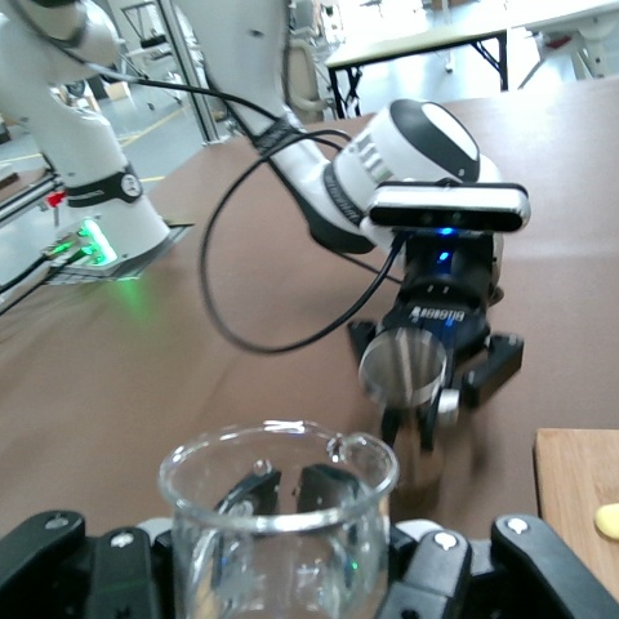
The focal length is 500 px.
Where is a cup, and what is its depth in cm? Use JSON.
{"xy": [277, 502], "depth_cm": 13.3}
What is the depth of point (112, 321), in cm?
72.8
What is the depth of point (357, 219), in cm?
47.7
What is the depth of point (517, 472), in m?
0.389
